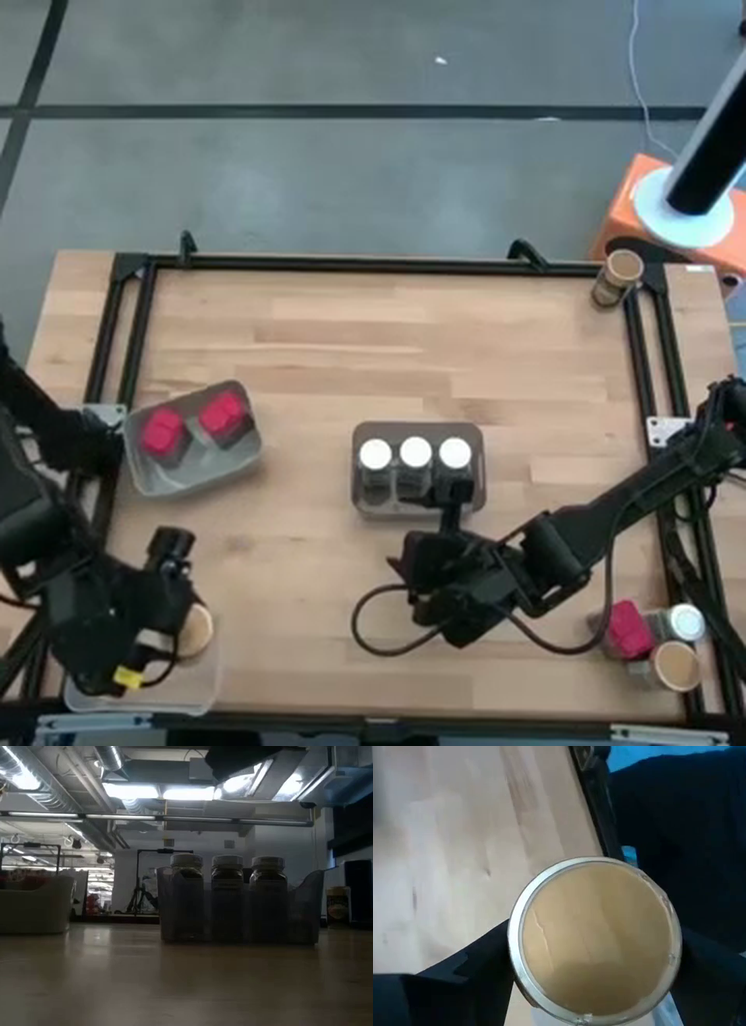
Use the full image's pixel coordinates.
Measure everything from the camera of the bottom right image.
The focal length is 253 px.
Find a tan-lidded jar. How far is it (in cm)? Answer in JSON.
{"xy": [594, 939], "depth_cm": 8.4}
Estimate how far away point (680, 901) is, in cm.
49.2
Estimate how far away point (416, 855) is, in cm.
29.8
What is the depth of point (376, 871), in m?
0.288
